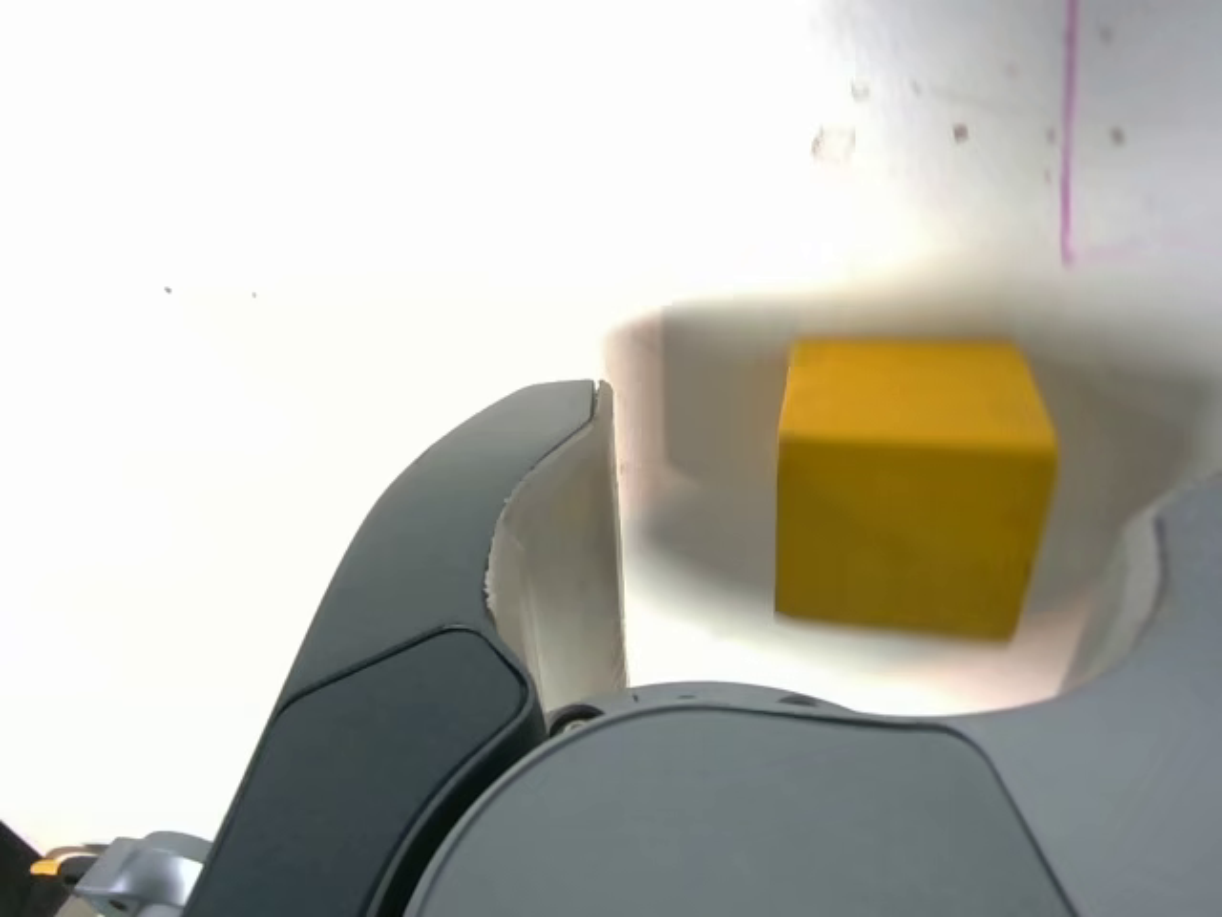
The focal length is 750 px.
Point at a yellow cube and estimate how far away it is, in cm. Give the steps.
Pixel: (919, 444)
Opposite edges: (777, 480), (1050, 492)
Apparent size = √((1050 - 777)² + (492 - 480)²) = 273 px
Real size ≈ 4.0 cm
Depth = focal length · real size / apparent size = 750 · 4.0 / 273 = 11.0 cm
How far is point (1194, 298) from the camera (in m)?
0.134
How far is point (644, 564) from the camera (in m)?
0.203
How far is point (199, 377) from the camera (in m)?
0.209
